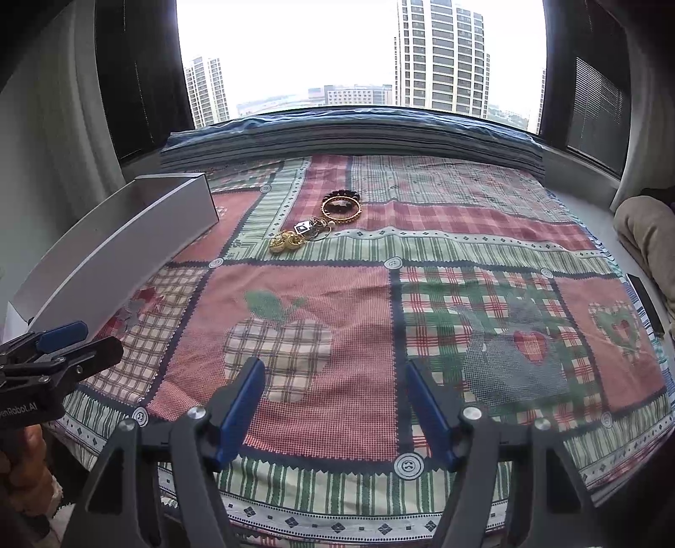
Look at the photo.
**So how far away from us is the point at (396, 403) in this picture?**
Approximately 20.1 cm

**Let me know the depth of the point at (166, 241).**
Approximately 34.9 cm

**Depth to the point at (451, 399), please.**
Approximately 8.1 cm

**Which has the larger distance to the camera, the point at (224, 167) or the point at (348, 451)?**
The point at (224, 167)

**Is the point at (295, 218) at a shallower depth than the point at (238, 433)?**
No

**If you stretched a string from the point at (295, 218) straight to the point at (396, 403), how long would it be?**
Approximately 32.6 cm

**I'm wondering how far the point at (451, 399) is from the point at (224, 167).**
Approximately 78.6 cm

